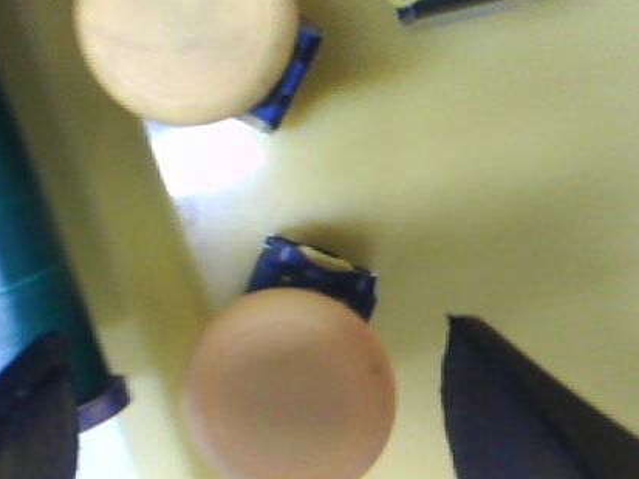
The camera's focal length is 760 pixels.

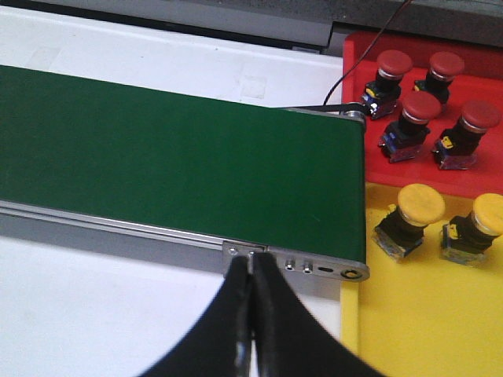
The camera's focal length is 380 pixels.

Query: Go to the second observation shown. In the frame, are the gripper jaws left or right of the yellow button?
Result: left
